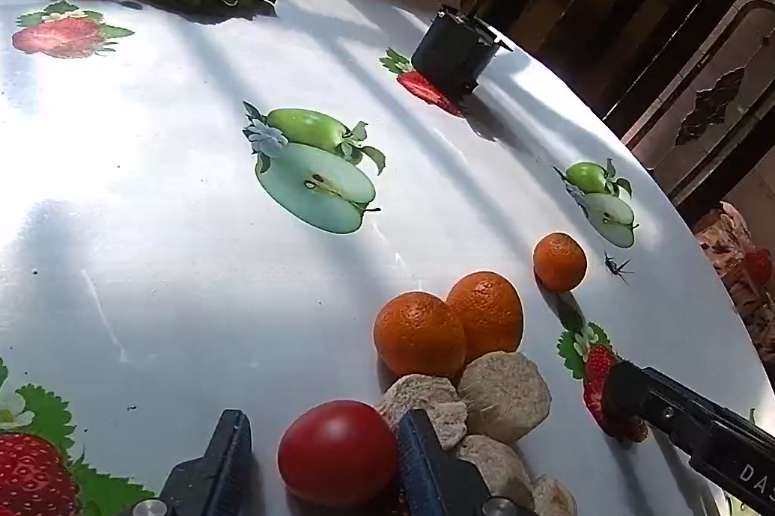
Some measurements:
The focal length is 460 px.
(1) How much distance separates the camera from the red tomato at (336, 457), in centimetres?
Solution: 11.0 cm.
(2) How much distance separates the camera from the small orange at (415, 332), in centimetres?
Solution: 14.3 cm.
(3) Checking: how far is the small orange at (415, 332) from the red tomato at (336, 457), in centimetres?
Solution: 5.1 cm.
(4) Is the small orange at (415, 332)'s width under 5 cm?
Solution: Yes.
